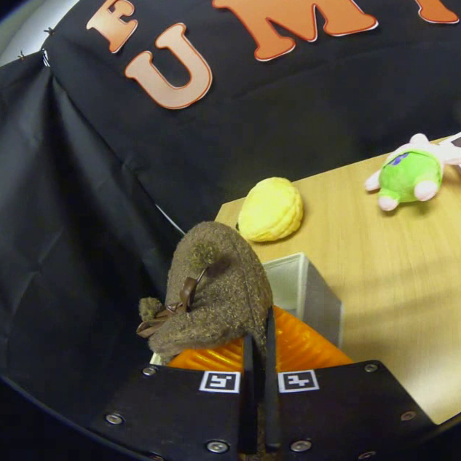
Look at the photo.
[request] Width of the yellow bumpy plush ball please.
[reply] 14.4 cm, roughly.
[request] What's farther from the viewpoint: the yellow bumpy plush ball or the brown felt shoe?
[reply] Probably the yellow bumpy plush ball.
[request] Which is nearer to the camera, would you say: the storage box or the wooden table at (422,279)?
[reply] The storage box.
